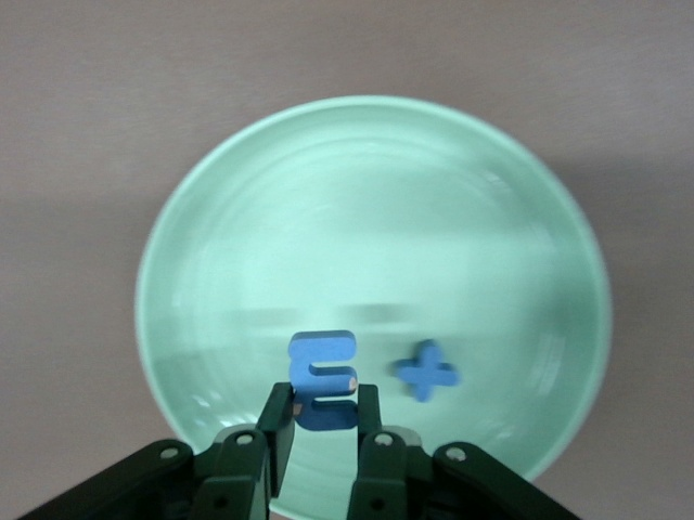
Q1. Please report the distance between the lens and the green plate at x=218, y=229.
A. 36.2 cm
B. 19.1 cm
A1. B

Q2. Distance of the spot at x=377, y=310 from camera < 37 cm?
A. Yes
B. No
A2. A

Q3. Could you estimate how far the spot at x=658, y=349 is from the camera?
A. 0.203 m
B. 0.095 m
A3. A

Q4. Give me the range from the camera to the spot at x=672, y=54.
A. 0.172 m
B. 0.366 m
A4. A

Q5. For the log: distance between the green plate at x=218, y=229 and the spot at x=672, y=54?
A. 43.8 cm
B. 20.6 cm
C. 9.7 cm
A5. B

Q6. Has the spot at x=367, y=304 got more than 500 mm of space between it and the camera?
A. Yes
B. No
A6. B

